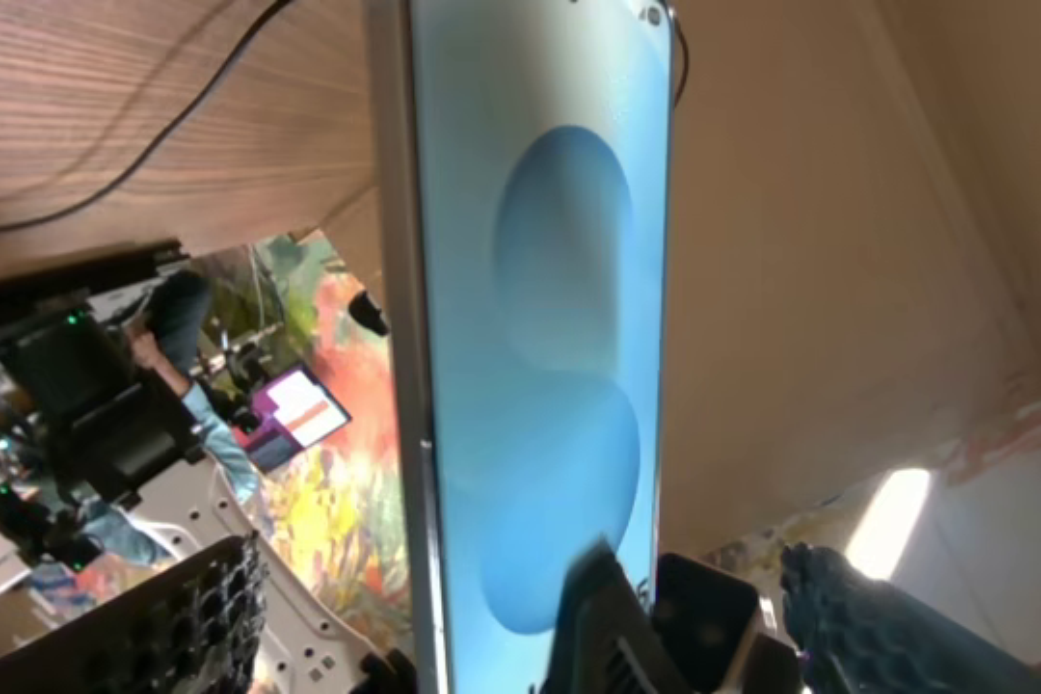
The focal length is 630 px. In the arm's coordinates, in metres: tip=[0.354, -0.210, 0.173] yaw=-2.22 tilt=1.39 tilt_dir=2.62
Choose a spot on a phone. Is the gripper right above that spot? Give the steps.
Phone: at (525, 83)
Going straight down, the gripper lands at: (452, 468)
Gap right in the picture ~ 0.040 m
Gap up in the picture ~ -0.013 m, after correcting for the viewing angle (in raw pixels, the point is above the landing spot)
Picture right, in the arm's axes = (cos(yaw), sin(yaw)) = (cos(-2.22), sin(-2.22)) = (-0.605, -0.797)
Picture up, in the arm's axes = (-sin(yaw), cos(yaw)) = (0.797, -0.605)
Move = gap right * picture right + gap up * picture up = 0.040 * (-0.605, -0.797) + (-0.013) * (0.797, -0.605) = (-0.035, -0.024) m
Target = tip + move = (0.354, -0.210) + (-0.035, -0.024) = (0.319, -0.234) m
Distance to move = sqrt((-0.035)**2 + (-0.024)**2) = 0.042 m
Lined up (within 0.02 m)? 0.042 >= 0.02, so no
